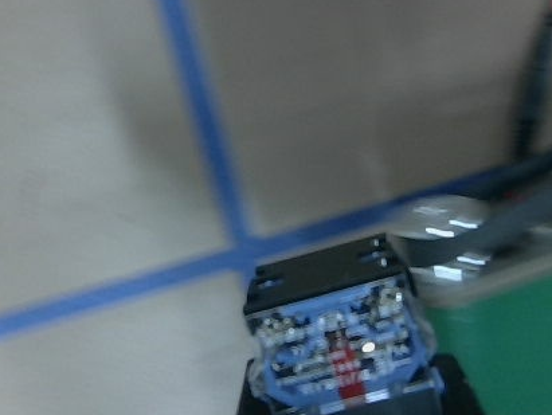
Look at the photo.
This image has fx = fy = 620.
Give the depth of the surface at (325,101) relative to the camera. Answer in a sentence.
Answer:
The distance between the camera and the surface at (325,101) comes out to 0.245 m.
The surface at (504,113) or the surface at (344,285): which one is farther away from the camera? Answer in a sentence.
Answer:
Between the surface at (504,113) and the surface at (344,285), the greater distance from the camera belongs to the surface at (504,113).
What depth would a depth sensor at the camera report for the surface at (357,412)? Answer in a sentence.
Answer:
From the lens, the surface at (357,412) is about 0.121 m away.
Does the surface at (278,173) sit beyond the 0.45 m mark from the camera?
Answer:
no
